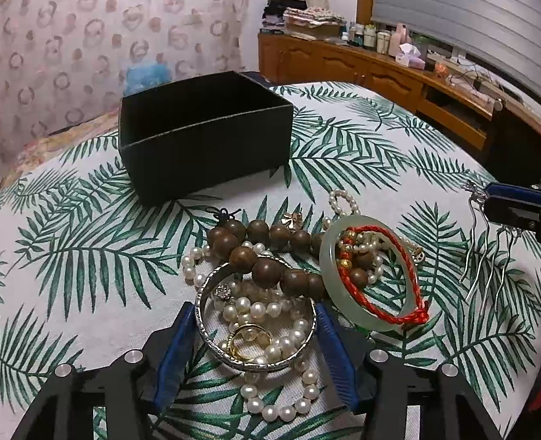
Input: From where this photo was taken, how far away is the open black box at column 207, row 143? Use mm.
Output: I'd estimate 166mm.
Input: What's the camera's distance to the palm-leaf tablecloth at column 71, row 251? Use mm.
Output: The palm-leaf tablecloth at column 71, row 251 sits about 149mm away.
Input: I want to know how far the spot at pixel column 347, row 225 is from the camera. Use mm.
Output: Its depth is about 141mm.
